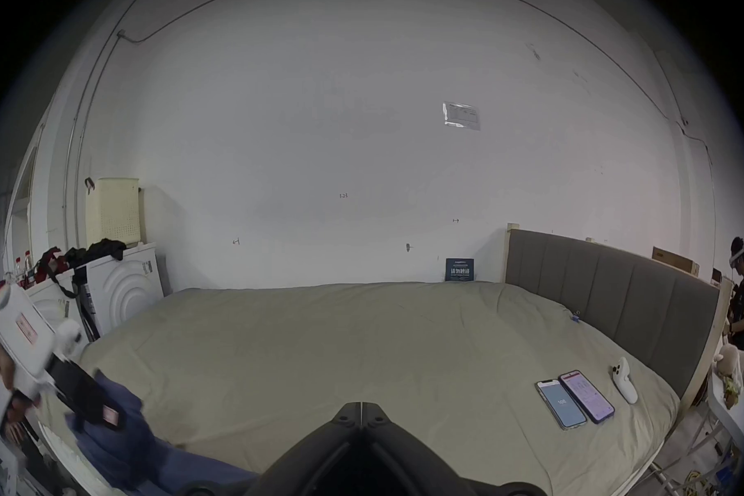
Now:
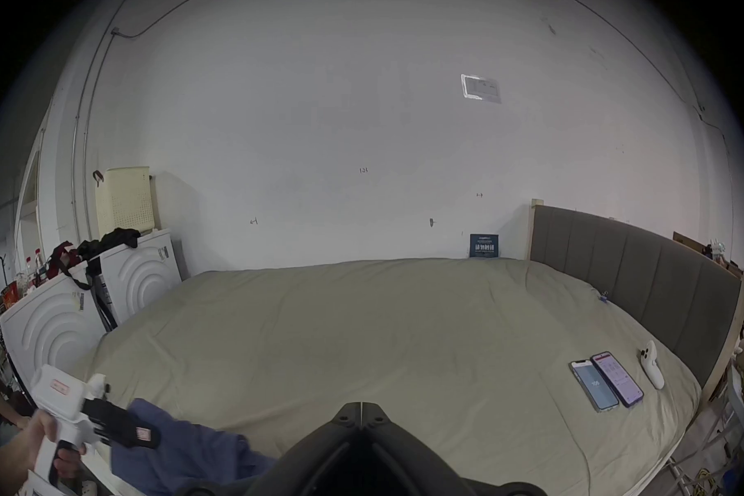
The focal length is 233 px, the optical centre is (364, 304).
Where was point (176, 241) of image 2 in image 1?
[160, 256]
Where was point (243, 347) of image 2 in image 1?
[220, 365]
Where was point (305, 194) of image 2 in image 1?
[286, 217]
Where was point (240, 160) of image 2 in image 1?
[226, 180]
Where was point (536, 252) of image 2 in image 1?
[511, 274]
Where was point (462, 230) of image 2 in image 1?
[438, 255]
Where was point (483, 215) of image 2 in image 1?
[459, 239]
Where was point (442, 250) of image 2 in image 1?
[419, 274]
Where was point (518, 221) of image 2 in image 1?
[494, 245]
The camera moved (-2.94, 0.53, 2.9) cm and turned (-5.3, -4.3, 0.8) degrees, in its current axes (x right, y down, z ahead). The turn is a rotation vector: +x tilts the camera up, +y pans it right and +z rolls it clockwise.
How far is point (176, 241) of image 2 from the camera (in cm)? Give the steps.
Same point in image 1: (160, 256)
Lens distortion: too large to triangulate
Estimated depth ≈ 122.6 cm
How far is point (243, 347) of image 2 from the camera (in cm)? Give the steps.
Same point in image 1: (220, 365)
Lens distortion: too large to triangulate
Estimated depth ≈ 50.9 cm
